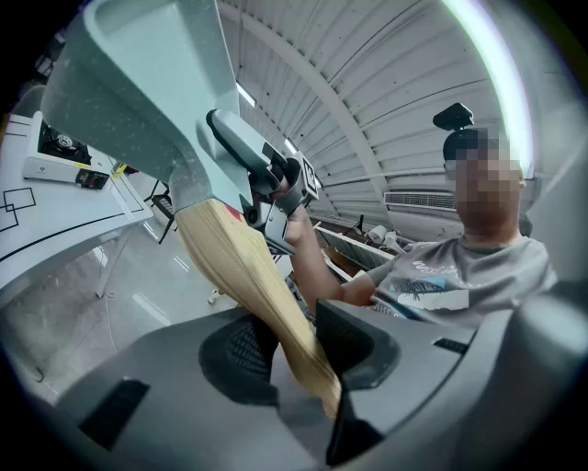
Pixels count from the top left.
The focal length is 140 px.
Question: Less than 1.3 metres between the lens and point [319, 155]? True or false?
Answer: false

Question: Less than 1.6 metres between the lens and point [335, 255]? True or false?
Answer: false

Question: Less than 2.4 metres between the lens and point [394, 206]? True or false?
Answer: true

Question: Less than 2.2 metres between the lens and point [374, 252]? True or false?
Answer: true

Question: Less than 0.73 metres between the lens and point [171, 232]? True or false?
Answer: false

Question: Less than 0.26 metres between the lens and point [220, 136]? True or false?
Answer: true

